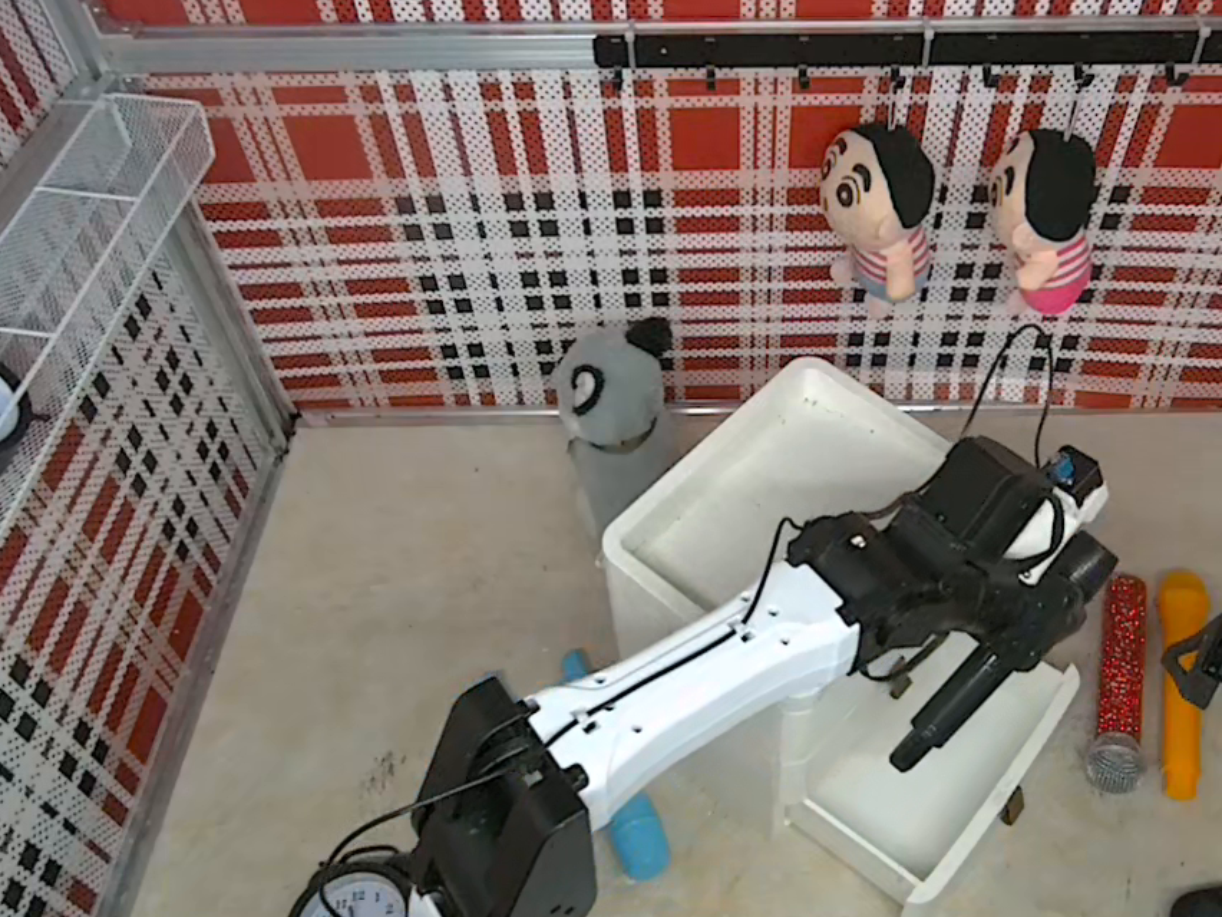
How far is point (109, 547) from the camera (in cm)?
95.5
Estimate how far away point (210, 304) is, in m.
1.098
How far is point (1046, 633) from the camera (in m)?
0.701
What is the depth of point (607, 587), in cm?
78.7
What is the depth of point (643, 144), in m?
1.018
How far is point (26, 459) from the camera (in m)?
0.695
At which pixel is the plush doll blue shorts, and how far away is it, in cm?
(878, 181), 93.0 cm
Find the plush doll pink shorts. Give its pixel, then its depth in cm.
(1044, 188), 95.6 cm
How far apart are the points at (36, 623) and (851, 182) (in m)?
0.777
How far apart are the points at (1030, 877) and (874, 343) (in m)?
0.625
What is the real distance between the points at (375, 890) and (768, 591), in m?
0.494
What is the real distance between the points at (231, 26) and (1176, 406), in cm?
107.7
